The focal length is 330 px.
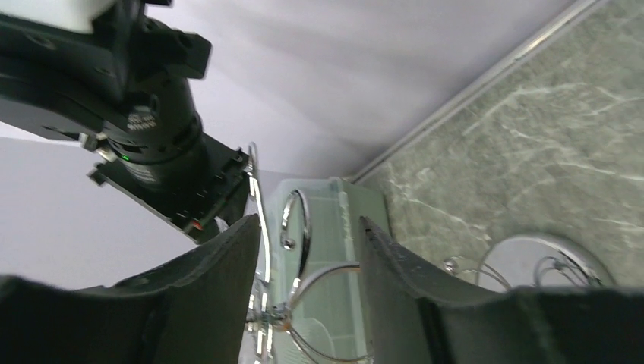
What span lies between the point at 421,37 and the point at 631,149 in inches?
10.49

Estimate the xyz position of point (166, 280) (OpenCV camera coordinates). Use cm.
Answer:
(-3.6, 2.2, 7.6)

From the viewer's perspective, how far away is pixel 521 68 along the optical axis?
1.371 feet

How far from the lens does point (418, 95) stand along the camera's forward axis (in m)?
0.56

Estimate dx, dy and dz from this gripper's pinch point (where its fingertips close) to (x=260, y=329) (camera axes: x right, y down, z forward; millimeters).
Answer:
(-37, 87, 86)

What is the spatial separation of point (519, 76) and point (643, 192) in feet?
0.64

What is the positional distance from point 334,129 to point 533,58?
33.5cm

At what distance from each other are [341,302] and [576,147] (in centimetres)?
36.7

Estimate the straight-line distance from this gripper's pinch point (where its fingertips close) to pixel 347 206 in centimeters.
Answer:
41.5

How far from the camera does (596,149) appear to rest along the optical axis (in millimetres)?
333

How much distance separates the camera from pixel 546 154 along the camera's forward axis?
0.38 meters

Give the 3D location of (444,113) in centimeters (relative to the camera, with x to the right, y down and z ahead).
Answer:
(20.5, -11.7, 54.2)

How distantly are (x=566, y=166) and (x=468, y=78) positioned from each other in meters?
0.23

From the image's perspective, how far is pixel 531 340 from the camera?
3.2cm

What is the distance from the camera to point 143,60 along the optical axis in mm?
159

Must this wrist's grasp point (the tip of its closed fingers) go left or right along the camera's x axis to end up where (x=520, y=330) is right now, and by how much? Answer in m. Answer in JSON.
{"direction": "right", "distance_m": 0.026}

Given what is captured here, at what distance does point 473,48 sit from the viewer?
1.536 ft

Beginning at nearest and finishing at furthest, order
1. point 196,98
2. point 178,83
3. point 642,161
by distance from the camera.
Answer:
point 178,83, point 642,161, point 196,98

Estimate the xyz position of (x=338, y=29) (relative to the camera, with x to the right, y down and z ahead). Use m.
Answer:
(0.022, -0.199, 0.421)

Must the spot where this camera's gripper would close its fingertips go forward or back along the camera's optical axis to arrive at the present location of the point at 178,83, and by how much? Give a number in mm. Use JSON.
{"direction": "forward", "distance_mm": 30}

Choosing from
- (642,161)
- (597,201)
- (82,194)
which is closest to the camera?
(642,161)

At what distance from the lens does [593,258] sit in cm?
32.6

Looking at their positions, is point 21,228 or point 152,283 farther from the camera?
point 21,228

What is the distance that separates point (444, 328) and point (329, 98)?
52.6 centimetres

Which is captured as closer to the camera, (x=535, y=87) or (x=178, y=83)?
(x=178, y=83)

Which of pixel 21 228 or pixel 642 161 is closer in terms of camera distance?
pixel 642 161

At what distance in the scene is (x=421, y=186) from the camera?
55.8 centimetres
